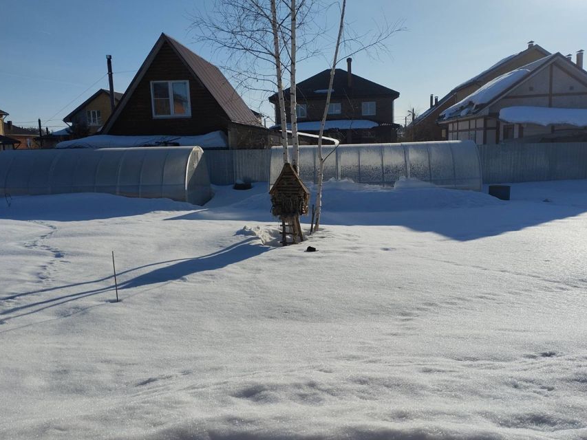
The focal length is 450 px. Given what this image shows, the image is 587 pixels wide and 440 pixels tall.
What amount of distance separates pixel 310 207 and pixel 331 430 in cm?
1147

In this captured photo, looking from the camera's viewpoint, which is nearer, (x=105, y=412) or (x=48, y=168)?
(x=105, y=412)

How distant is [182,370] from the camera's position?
11.7 ft

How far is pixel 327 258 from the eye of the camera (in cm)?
733

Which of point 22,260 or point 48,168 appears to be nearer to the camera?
point 22,260

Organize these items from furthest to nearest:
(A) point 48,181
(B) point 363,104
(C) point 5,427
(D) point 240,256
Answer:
(B) point 363,104, (A) point 48,181, (D) point 240,256, (C) point 5,427

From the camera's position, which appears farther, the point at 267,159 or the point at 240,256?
the point at 267,159

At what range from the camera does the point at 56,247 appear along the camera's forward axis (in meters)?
7.89

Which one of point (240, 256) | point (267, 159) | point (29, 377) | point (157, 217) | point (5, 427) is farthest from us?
point (267, 159)

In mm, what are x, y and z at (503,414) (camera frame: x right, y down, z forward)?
(1126, 1046, 2389)

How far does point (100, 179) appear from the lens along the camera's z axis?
16178mm

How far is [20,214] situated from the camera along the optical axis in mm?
13491

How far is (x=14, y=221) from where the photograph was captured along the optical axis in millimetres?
10804

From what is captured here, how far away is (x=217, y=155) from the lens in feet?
67.8

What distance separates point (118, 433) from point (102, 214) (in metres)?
12.0

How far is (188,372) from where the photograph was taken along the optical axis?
11.5 ft

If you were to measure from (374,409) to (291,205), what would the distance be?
21.1ft

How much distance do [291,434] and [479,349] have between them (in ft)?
6.39

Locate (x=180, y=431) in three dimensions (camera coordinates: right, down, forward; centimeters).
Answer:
(-60, 113, 242)

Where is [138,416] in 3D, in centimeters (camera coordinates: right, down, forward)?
(-90, 115, 264)

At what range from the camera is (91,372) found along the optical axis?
3.58 metres

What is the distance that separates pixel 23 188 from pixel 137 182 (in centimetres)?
418

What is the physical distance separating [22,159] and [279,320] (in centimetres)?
1596
